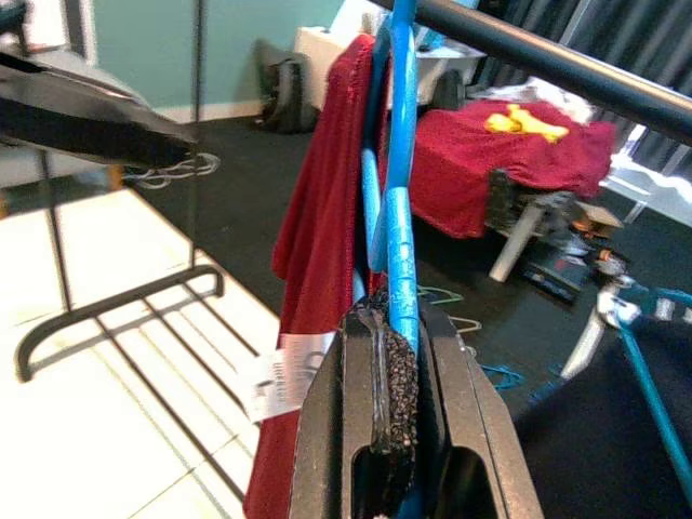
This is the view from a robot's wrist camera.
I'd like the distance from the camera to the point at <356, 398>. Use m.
0.070
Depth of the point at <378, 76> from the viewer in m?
0.153
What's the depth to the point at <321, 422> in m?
0.071
